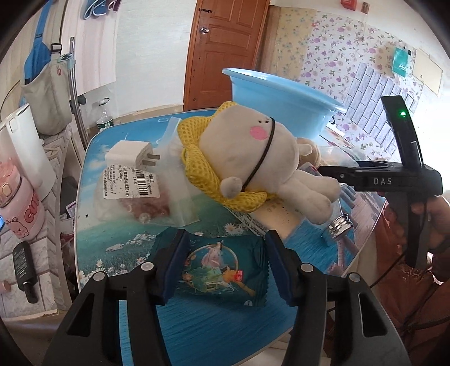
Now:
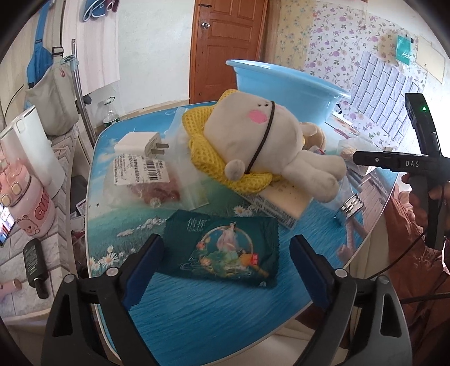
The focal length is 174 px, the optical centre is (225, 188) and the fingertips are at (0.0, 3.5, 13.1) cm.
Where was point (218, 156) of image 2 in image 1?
[213, 171]
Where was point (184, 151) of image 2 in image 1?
[176, 164]
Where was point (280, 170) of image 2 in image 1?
[275, 189]
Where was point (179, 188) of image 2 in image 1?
[170, 203]
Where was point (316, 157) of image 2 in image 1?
[312, 178]
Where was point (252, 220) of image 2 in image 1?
[243, 239]
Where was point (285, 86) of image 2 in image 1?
[281, 98]
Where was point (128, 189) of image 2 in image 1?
[117, 203]
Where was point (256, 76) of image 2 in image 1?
[252, 86]
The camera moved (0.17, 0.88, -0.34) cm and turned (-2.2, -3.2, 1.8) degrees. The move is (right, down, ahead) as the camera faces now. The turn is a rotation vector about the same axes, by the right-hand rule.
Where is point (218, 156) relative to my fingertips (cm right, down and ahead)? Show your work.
Match in image 1: (213, 171)
Lens distortion: small
Without the rotation = (213, 171) rotated by (2.2, 3.2, -1.8) degrees = (222, 165)
Parallax in y = 165 - 156 = 9 px, too small to triangulate
Estimated depth: about 11.5 cm
Right of the camera = (x - centre x) * depth / focal length = (218 - 225) * 11.5 / 174 = -0.5 cm
Down from the camera = (y - centre y) * depth / focal length = (156 - 188) * 11.5 / 174 = -2.1 cm
Offset = (right, down, depth) - fingertips = (-0.5, -2.1, 11.5) - (0.0, 3.5, 13.1) = (-0.5, -5.6, -1.6) cm
Between the fingers? no
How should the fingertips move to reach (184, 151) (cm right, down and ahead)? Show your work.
Match in image 1: (176, 164)
Lens distortion: small
Without the rotation = (176, 164) rotated by (2.2, 3.2, -1.8) degrees = (185, 159)
Parallax in y = 159 - 151 = 8 px, too small to triangulate
Estimated depth: about 18.7 cm
Right of the camera: about -4.6 cm
Down from the camera: about -4.1 cm
Offset = (right, down, depth) - fingertips = (-4.6, -4.1, 18.7) - (0.0, 3.5, 13.1) = (-4.6, -7.6, 5.6) cm
Between the fingers? no
